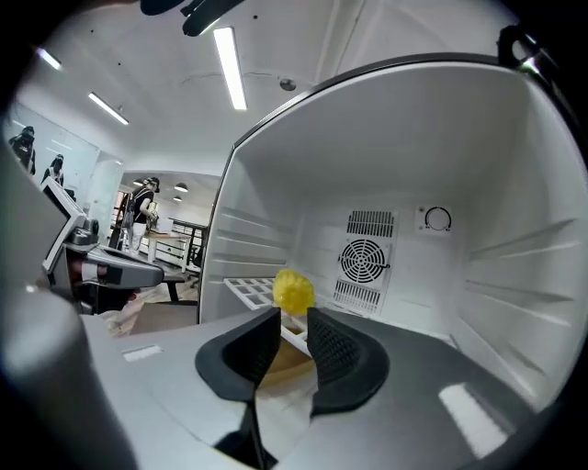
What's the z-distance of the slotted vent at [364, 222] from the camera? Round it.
~25 centimetres
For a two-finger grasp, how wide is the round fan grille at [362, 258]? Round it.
~8 centimetres
